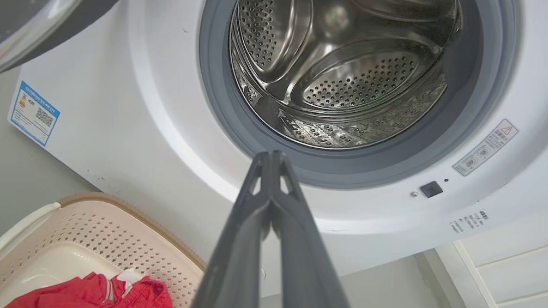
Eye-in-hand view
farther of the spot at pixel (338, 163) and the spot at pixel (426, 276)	The spot at pixel (426, 276)
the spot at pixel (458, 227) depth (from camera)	15.1 inches
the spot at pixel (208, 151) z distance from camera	16.5 inches
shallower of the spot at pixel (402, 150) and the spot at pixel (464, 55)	The spot at pixel (464, 55)
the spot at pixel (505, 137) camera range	12.3 inches
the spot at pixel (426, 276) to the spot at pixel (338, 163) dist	55.9 inches
